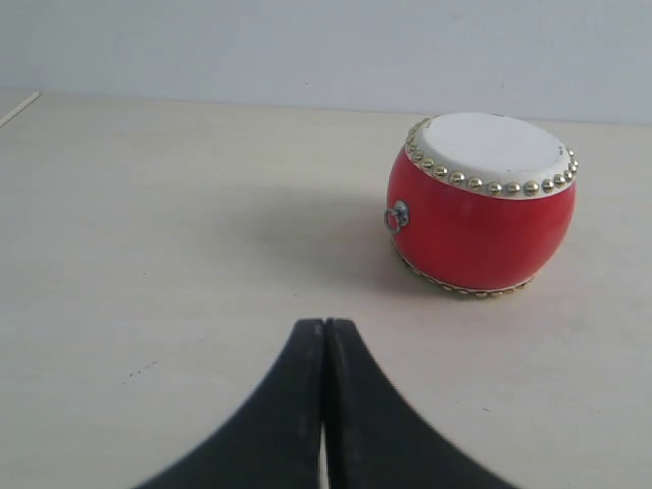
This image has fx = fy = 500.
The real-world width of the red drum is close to 131 millimetres.
